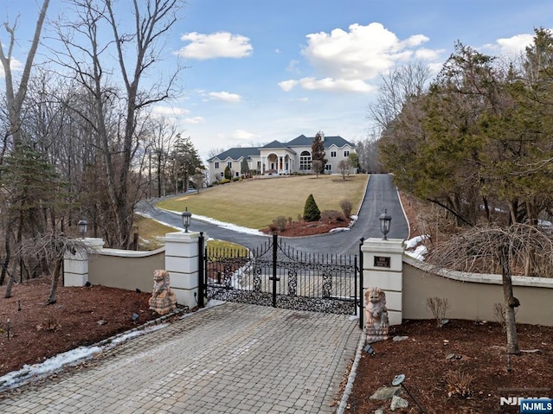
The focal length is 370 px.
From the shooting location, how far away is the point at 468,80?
33.1ft

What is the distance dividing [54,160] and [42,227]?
24.0ft

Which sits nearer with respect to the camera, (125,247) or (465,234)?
(465,234)

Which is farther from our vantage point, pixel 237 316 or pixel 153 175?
pixel 153 175

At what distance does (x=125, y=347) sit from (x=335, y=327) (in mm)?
4073

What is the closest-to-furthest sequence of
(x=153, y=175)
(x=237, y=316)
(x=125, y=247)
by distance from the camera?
1. (x=237, y=316)
2. (x=125, y=247)
3. (x=153, y=175)

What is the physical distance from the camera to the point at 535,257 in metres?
7.42

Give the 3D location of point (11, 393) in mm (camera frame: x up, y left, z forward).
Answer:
(-2533, 3587, 4949)

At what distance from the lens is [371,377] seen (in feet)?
16.2

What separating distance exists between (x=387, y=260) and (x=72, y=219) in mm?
14494

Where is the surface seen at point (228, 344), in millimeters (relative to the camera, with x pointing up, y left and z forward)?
(-2522, 888, 6698)

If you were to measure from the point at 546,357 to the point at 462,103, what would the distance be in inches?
310

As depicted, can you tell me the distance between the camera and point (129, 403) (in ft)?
15.3

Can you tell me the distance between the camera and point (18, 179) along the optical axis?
9250 mm

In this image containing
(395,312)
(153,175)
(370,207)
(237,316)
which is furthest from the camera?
(153,175)

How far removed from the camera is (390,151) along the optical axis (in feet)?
41.6

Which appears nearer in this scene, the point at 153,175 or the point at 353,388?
the point at 353,388

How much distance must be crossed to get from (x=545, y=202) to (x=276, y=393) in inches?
309

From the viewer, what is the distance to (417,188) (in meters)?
10.1

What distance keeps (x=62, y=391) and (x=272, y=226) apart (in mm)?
20033

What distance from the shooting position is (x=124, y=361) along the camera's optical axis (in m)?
5.98

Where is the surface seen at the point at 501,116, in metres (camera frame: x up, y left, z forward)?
(1.89, -4.69, 7.63)

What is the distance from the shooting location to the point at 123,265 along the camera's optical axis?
9769 mm
